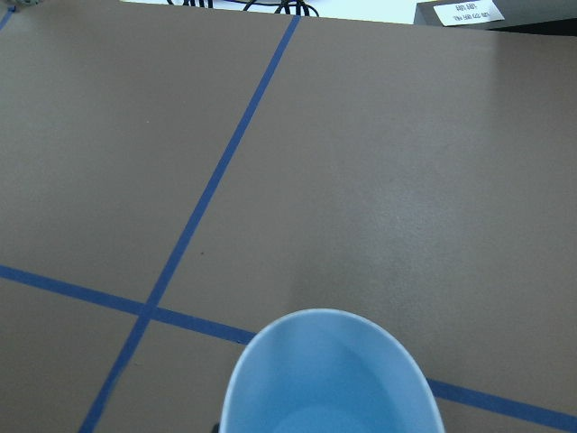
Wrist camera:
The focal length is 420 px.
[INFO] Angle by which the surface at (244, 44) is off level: 0°
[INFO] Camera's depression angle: 56°
